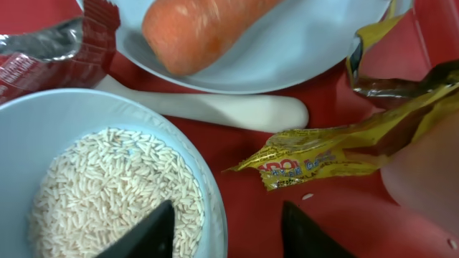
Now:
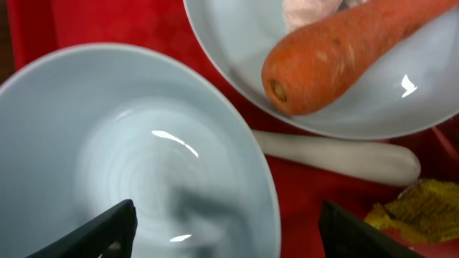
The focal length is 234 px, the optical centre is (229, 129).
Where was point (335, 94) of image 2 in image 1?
[205, 49]
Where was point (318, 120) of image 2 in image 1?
[210, 80]
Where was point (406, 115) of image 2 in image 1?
[298, 69]
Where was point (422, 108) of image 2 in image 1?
[313, 61]
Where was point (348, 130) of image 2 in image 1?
[241, 87]
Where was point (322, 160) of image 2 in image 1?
[218, 119]
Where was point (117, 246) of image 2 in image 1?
on the gripper
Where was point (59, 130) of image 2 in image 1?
out of view
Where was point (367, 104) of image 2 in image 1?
[264, 62]
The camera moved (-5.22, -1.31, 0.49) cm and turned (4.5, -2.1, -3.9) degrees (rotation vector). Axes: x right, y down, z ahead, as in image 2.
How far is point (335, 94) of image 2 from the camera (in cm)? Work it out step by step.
In image 1: (205, 49)
Lens distortion: small
Without the rotation = (205, 49) rotated by (-4.5, 2.1, 3.9) degrees = (219, 68)
Disparity in x = 219 - 335 = -116 px
Pixels from centre = 219 - 229 = -10 px
Depth = (focal length * move right - pixels from centre * move ahead) / disparity = (234 * (-5.22) - (-10) * 0.49) / (-116) = (-1221.48 - (-4.9)) / (-116) = -1216.58 / (-116) = 10.5 cm
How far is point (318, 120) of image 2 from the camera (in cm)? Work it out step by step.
In image 1: (210, 80)
Lens distortion: small
Without the rotation = (210, 80) rotated by (-4.5, 2.1, 3.9) degrees = (222, 98)
Disparity in x = 222 - 318 = -96 px
Pixels from centre = 222 - 229 = -7 px
Depth = (focal length * move right - pixels from centre * move ahead) / disparity = (234 * (-5.22) - (-7) * 0.49) / (-96) = (-1221.48 - (-3.43)) / (-96) = -1218.05 / (-96) = 12.7 cm
